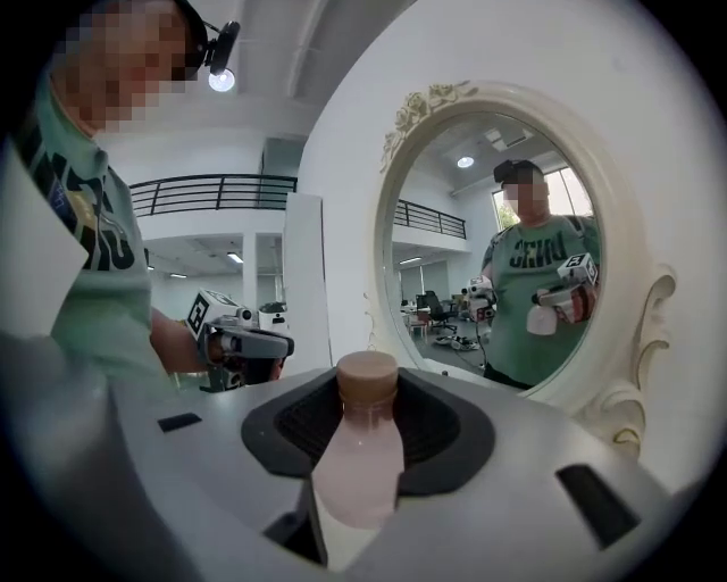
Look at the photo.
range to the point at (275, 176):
133.1 in
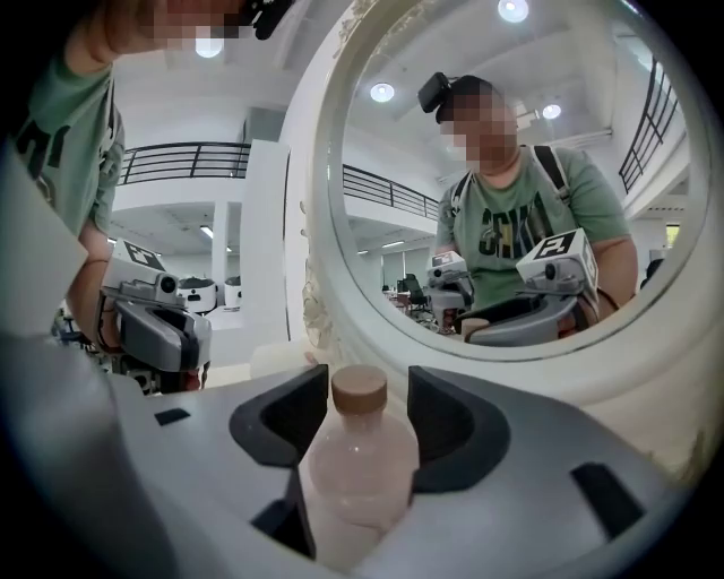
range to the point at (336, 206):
11.3 in
